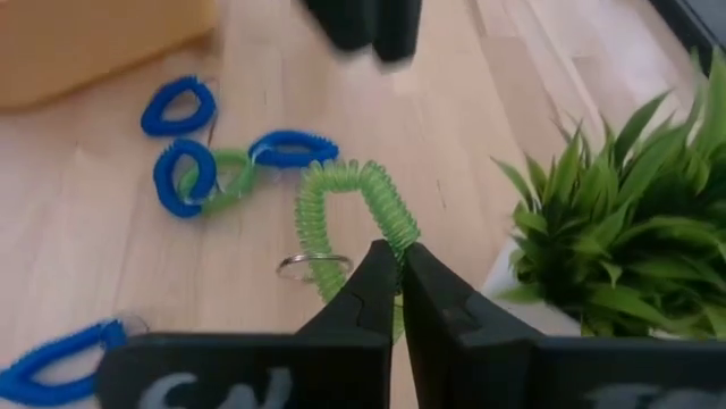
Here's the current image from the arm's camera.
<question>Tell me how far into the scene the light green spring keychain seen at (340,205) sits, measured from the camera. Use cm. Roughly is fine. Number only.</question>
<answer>25</answer>
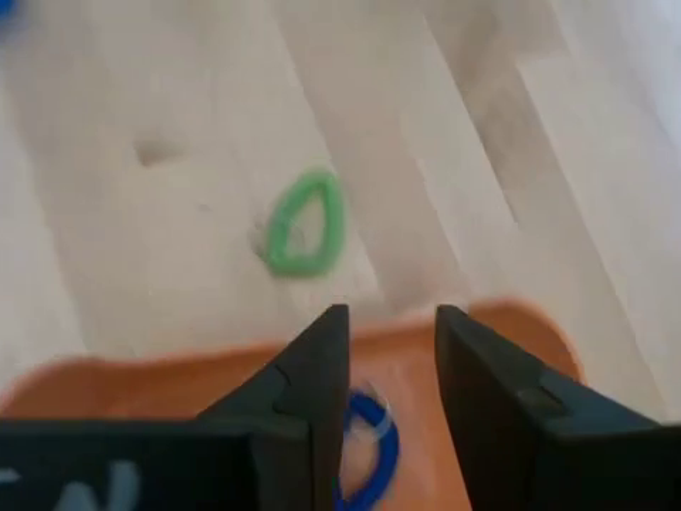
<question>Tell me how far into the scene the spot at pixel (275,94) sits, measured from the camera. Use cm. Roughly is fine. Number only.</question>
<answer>26</answer>
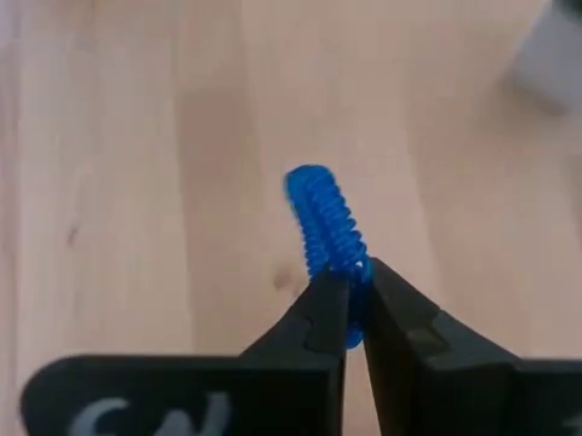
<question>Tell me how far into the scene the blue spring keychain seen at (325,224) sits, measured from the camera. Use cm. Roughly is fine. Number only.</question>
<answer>10</answer>
